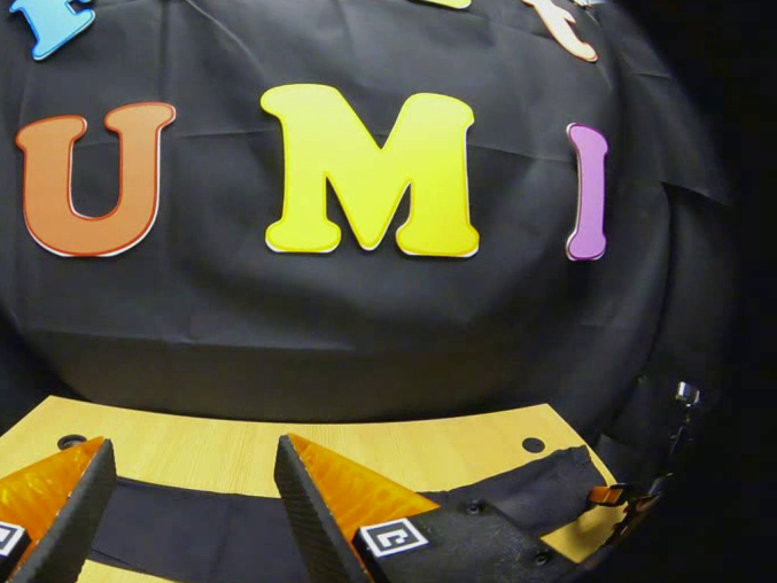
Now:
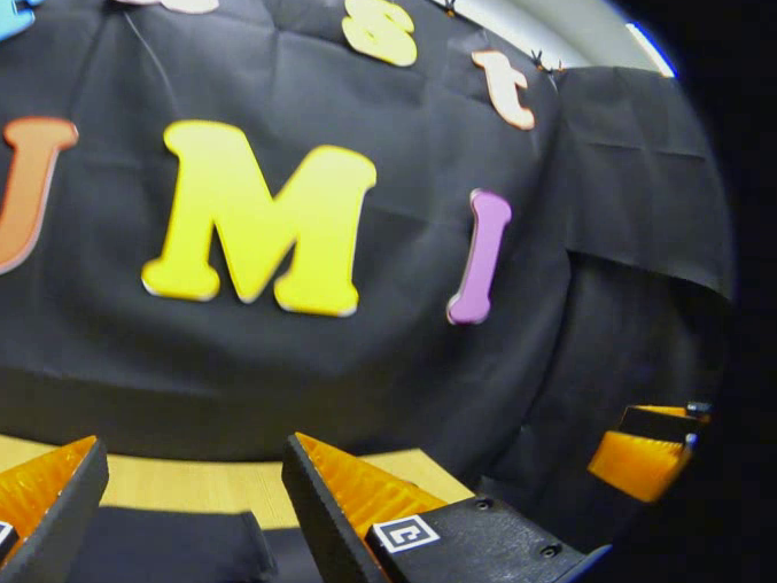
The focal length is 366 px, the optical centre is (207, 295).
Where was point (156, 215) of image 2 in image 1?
[270, 177]
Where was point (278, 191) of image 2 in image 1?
[383, 140]
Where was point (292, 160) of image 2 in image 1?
[390, 109]
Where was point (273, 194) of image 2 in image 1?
[379, 144]
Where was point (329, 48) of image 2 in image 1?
[390, 0]
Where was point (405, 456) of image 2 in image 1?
[531, 411]
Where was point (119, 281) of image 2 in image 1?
[245, 245]
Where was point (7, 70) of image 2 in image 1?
[88, 65]
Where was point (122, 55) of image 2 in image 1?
[195, 34]
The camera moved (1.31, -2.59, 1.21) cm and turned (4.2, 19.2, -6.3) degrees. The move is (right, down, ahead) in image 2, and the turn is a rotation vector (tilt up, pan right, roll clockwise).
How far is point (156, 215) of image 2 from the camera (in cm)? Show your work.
Match in image 1: (270, 177)
Lens distortion: too large to triangulate
Depth: about 51.5 cm
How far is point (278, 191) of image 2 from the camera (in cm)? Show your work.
Match in image 1: (383, 140)
Lens distortion: too large to triangulate
Depth: about 52.4 cm
